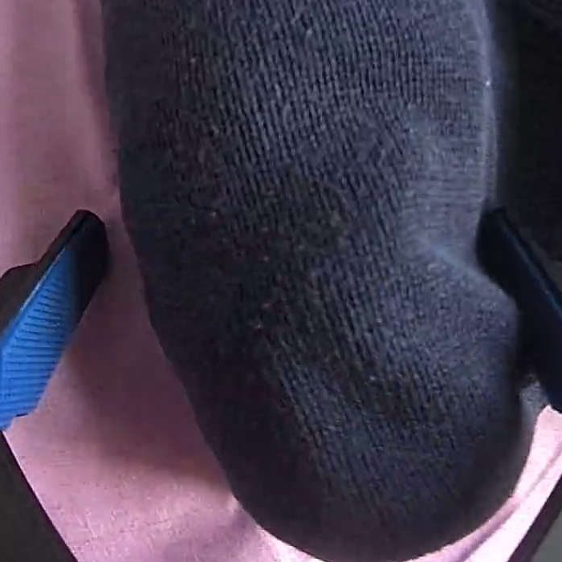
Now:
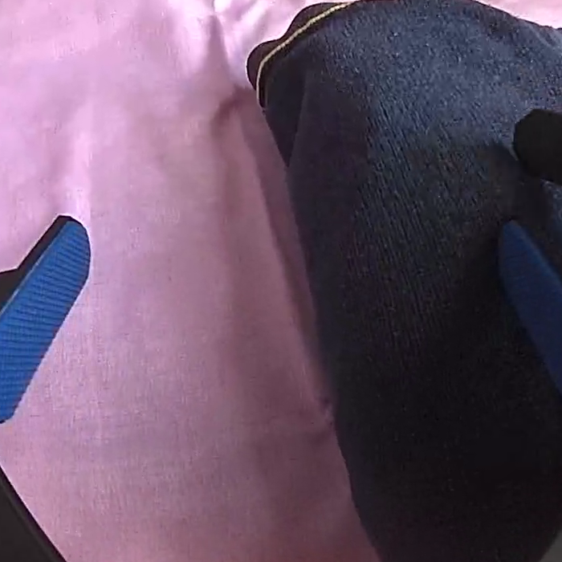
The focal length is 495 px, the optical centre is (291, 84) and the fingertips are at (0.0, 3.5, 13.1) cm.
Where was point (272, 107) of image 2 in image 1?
out of view
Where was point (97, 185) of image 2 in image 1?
out of view
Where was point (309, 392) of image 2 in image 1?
[97, 167]
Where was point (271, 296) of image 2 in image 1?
[61, 52]
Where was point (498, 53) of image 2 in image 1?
out of view
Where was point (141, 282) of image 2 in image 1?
out of view
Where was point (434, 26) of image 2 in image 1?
out of view
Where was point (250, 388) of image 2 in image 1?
[29, 160]
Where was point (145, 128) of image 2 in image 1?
out of view
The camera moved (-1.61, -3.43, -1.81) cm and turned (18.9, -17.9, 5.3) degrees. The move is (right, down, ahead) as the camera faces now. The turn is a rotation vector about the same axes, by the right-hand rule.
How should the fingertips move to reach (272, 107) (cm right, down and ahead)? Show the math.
In image 1: out of view, so can't triangulate
Depth: about 20.8 cm
Right of the camera = (x - centre x) * depth / focal length = (272 - 291) * 20.8 / 495 = -0.8 cm
Down from the camera = (y - centre y) * depth / focal length = (107 - 84) * 20.8 / 495 = 1.0 cm
Offset = (right, down, depth) - fingertips = (-0.8, 1.0, 20.8) - (0.0, 3.5, 13.1) = (-0.8, -2.5, 7.7) cm
Would closing now pinch that exact spot? no
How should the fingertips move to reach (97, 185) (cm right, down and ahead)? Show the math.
In image 1: out of view, so can't triangulate
Depth: about 20.4 cm
Right of the camera: about -8.6 cm
Down from the camera: about 4.5 cm
Offset = (right, down, depth) - fingertips = (-8.6, 4.5, 20.4) - (0.0, 3.5, 13.1) = (-8.6, 1.0, 7.3) cm
Would closing now pinch that exact spot? no
